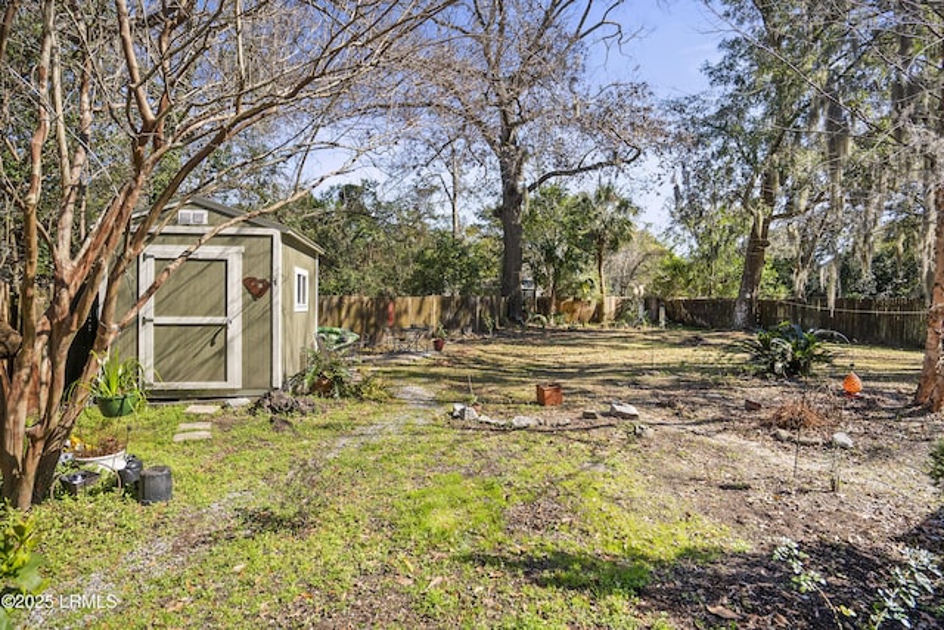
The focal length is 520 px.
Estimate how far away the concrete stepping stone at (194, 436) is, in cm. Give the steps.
Edges: (173, 438), (212, 434)
True size ≈ 34.3 cm
Size in the image = √((212 - 173)² + (438 - 434)²) = 39 px
Depth = focal length · true size / size in the image = 520 · 34.3 / 39 = 457.3 cm
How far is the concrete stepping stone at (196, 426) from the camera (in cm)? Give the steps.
Edges: (177, 427), (212, 425)
True size ≈ 32.2 cm
Size in the image = √((212 - 177)² + (427 - 425)²) = 35 px
Depth = focal length · true size / size in the image = 520 · 32.2 / 35 = 478.4 cm
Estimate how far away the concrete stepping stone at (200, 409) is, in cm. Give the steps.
Edges: (185, 409), (220, 410)
True size ≈ 37.3 cm
Size in the image = √((220 - 185)² + (410 - 409)²) = 35 px
Depth = focal length · true size / size in the image = 520 · 37.3 / 35 = 554.2 cm
